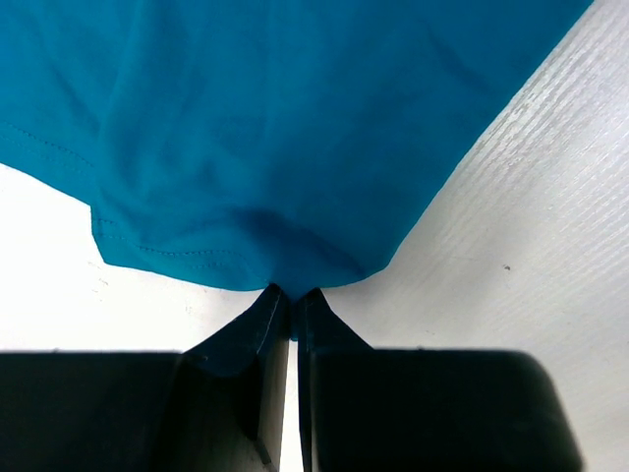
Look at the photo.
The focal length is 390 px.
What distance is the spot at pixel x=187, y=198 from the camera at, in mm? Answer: 137mm
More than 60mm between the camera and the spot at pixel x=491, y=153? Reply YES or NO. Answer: YES
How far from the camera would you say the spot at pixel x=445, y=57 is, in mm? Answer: 97mm
